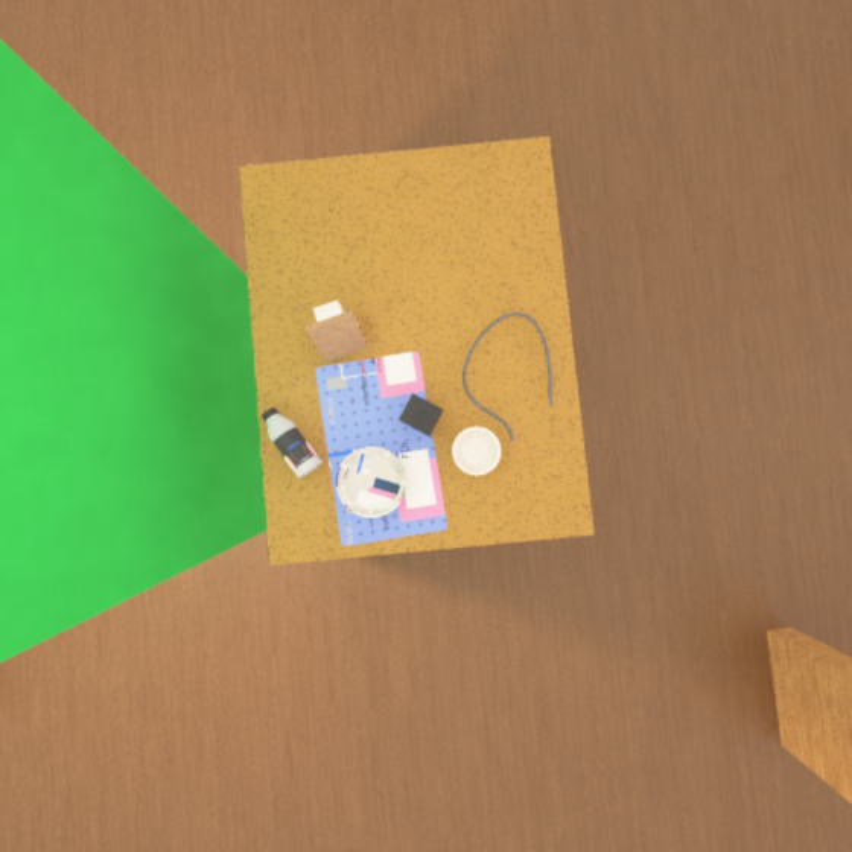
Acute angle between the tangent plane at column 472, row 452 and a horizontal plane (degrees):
1
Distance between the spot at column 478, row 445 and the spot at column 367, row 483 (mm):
221
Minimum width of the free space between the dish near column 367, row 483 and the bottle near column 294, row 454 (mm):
36
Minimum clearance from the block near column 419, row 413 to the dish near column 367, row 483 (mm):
59
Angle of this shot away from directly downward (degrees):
3
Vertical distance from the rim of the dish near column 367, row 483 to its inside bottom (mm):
23
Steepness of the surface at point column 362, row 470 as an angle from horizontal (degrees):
1
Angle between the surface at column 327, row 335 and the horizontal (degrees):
67
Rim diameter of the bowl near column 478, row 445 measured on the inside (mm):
79
